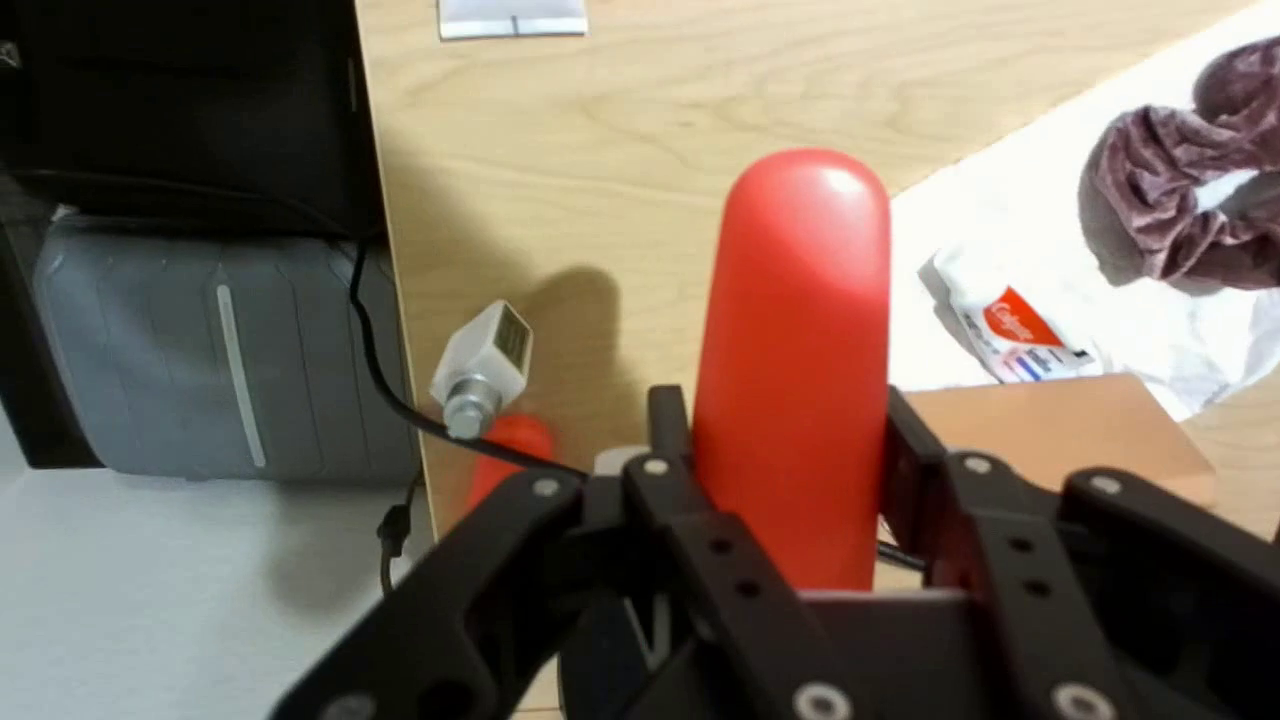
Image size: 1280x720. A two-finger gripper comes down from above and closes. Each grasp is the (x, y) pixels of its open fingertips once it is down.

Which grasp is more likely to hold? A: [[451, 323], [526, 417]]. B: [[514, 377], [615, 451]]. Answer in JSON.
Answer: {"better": "A", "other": "finger_hits_object"}

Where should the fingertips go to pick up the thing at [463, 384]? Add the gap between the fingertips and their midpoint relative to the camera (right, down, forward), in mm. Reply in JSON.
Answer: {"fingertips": [[441, 333], [510, 421]], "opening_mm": 44, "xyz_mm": [-65, 6, 280]}

